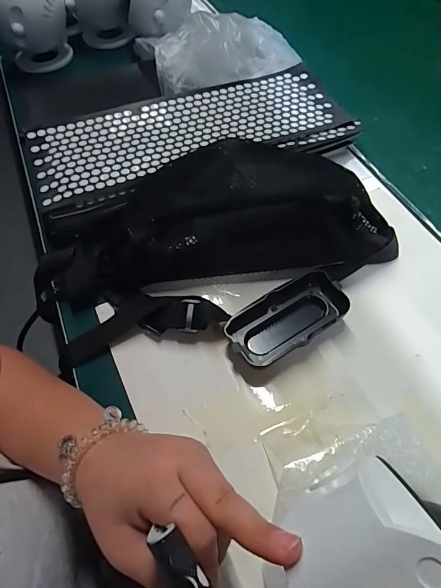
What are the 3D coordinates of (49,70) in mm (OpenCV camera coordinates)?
(-284, -372, 608)

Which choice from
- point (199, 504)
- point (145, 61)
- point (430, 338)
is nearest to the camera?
point (199, 504)

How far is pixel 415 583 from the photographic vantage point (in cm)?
13.6

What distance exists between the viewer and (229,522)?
0.567 feet

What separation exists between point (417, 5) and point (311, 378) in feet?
3.236

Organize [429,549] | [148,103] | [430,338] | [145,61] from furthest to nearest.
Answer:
1. [145,61]
2. [148,103]
3. [430,338]
4. [429,549]

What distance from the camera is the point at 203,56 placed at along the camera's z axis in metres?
0.468

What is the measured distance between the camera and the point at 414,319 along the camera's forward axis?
0.340 m

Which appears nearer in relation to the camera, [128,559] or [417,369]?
[128,559]

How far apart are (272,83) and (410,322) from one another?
35.1 centimetres

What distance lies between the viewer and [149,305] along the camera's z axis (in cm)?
33.8

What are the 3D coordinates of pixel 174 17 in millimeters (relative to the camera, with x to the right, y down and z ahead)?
(-69, -409, 540)

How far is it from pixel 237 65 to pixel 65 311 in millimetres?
389

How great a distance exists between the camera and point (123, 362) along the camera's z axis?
0.332m

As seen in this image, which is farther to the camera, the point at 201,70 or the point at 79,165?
the point at 201,70

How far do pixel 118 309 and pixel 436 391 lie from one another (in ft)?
0.947

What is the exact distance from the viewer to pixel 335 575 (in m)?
0.148

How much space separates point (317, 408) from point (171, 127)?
355 mm

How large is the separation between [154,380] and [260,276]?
0.142 metres

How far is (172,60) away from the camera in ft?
1.528

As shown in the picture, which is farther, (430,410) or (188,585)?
(430,410)

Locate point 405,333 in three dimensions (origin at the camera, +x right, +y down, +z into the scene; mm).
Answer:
(169, 36, 333)

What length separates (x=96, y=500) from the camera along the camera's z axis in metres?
0.202
